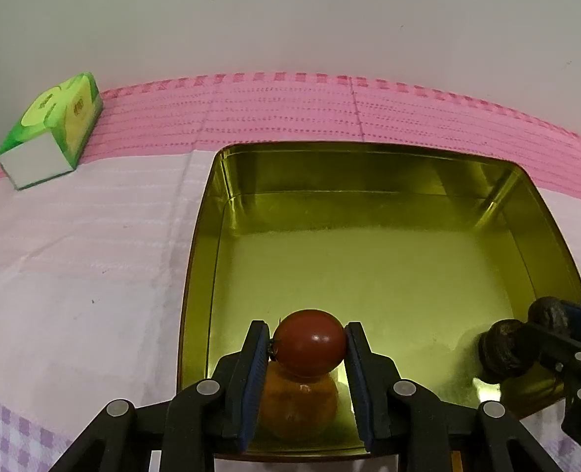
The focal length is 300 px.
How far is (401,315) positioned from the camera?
0.571 feet

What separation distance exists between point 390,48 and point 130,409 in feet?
1.31

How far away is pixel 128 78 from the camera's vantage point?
343 millimetres

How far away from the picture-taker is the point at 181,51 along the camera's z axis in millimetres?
320

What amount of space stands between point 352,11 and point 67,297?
393mm

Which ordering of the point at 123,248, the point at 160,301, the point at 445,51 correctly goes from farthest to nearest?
1. the point at 445,51
2. the point at 123,248
3. the point at 160,301

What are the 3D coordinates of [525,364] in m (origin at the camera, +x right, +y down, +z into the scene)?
(0.137, 0.073, 0.126)

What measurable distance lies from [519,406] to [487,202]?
170mm

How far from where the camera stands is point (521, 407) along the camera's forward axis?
129mm

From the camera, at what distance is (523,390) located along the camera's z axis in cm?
13.6

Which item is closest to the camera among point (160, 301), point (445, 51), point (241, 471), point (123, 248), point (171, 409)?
point (171, 409)

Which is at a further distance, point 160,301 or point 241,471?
point 160,301

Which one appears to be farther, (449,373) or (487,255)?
(487,255)

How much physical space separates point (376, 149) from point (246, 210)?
0.335 feet

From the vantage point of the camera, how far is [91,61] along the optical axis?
31.3cm

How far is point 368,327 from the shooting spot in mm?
171

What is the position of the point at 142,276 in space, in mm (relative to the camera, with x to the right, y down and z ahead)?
(-101, 26, 189)

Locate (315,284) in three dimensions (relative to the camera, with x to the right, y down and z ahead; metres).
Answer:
(0.016, 0.030, 0.188)

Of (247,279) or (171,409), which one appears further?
(247,279)

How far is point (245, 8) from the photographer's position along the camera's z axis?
27.8 centimetres

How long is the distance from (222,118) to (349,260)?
0.651ft

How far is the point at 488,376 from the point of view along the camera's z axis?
14.6 centimetres

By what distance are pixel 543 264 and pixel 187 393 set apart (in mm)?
235
